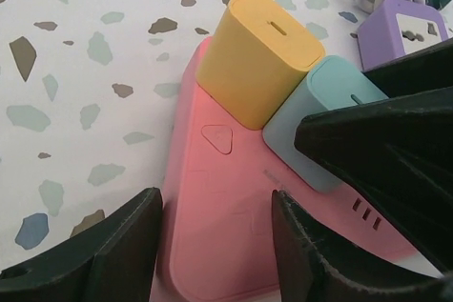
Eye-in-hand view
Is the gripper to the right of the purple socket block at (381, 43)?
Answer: No
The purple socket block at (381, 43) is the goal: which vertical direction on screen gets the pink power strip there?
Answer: Up
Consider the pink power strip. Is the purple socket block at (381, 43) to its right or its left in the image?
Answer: Right
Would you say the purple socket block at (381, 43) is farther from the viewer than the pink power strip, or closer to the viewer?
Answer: Farther
